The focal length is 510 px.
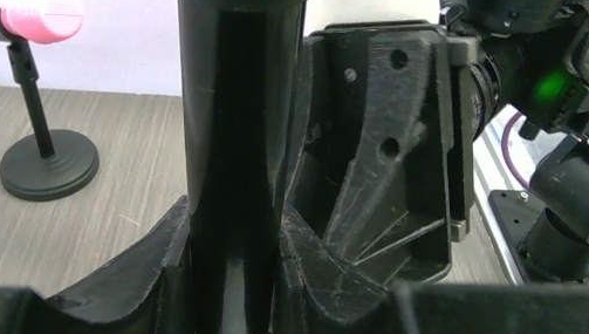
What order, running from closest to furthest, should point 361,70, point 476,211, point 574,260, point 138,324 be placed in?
1. point 138,324
2. point 361,70
3. point 574,260
4. point 476,211

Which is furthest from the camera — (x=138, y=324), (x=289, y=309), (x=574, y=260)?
(x=574, y=260)

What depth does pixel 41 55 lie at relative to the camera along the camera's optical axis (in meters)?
0.688

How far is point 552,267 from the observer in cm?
51.9

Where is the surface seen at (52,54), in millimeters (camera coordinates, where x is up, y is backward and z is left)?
(161, -686, 348)

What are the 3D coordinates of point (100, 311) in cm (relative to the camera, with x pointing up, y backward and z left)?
(-1.9, -6.6, 2.6)

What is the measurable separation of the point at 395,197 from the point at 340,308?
5.28 inches

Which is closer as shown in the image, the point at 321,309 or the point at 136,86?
the point at 321,309

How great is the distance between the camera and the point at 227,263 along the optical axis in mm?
107

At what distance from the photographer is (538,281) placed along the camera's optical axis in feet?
1.711

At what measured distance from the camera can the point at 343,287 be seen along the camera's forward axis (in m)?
0.082

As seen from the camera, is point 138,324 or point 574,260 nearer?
point 138,324

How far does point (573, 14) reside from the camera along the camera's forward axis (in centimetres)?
26.5

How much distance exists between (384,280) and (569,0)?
0.171 meters

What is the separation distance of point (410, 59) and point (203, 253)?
4.47 inches

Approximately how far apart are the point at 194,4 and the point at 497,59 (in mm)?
213

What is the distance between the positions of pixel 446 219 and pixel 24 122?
23.60 inches

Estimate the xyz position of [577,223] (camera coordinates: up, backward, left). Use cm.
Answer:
(-4.8, -46.0, -24.1)

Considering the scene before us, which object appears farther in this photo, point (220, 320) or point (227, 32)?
point (220, 320)

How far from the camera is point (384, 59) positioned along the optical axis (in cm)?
19.0

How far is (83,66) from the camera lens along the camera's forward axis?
2.299 feet

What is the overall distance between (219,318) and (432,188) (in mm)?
114

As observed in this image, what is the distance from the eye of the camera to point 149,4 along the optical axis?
64.7cm
